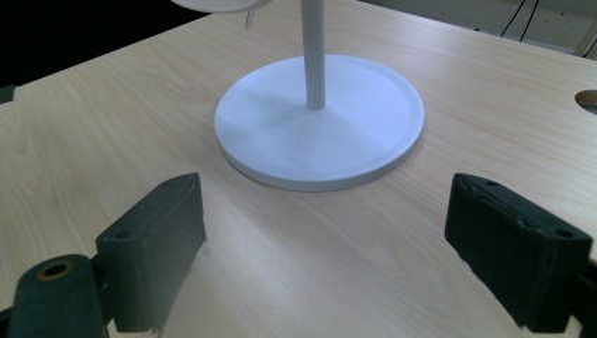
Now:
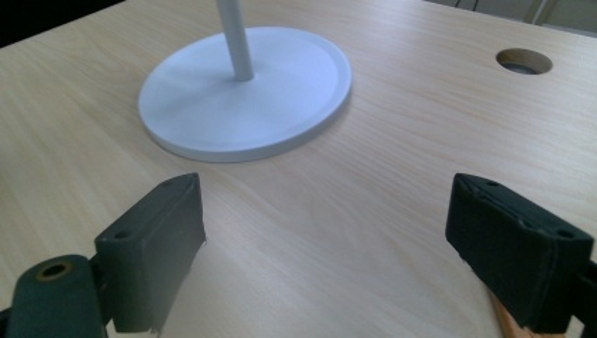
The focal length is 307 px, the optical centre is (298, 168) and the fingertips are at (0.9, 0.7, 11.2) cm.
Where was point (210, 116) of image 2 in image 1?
[285, 142]
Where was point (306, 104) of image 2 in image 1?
[380, 138]
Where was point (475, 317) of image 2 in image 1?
out of view
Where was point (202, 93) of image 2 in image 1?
[274, 119]
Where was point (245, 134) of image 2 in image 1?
[322, 164]
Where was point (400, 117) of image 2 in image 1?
[477, 157]
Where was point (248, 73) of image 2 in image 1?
[320, 102]
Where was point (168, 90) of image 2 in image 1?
[241, 113]
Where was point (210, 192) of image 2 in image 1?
[289, 220]
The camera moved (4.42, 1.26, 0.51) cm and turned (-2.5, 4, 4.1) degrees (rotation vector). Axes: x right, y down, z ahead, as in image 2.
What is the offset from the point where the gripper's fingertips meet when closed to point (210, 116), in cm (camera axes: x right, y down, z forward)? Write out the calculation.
Same point in image 1: (285, 142)
Lens distortion: small
Corrected for the turn = (285, 142) rotated by (2.5, -4, -4.1) degrees = (261, 130)
Shift in x = 261 - 210 = 51 px
Pixels from centre = 261 - 298 = -37 px
Depth = (focal length * move right - pixels from centre * move ahead) / shift = (307 * 4.42 - (-37) * 0.51) / 51 = (1356.94 - (-18.87)) / 51 = 1375.81 / 51 = 27.0 cm
Right of the camera = (x - centre x) * depth / focal length = (210 - 298) * 27.0 / 307 = -7.7 cm
Down from the camera = (y - centre y) * depth / focal length = (116 - 168) * 27.0 / 307 = -4.6 cm
Offset = (right, down, depth) - fingertips = (-7.7, -4.6, 27.0) - (0.9, 0.7, 11.2) = (-8.6, -5.3, 15.8) cm
Between the fingers? no
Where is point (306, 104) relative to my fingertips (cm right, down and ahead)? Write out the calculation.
Same point in image 1: (380, 138)
Lens distortion: small
Corrected for the turn = (380, 138) rotated by (2.5, -4, -4.1) degrees = (355, 120)
Shift in x = 355 - 306 = 49 px
Pixels from centre = 355 - 298 = 57 px
Depth = (focal length * move right - pixels from centre * move ahead) / shift = (307 * 4.42 - 57 * 0.51) / 49 = (1356.94 - 29.07) / 49 = 1327.87 / 49 = 27.1 cm
Right of the camera = (x - centre x) * depth / focal length = (306 - 298) * 27.1 / 307 = 0.7 cm
Down from the camera = (y - centre y) * depth / focal length = (104 - 168) * 27.1 / 307 = -5.6 cm
Offset = (right, down, depth) - fingertips = (0.7, -5.6, 27.1) - (0.9, 0.7, 11.2) = (-0.2, -6.3, 15.9) cm
Between the fingers? no
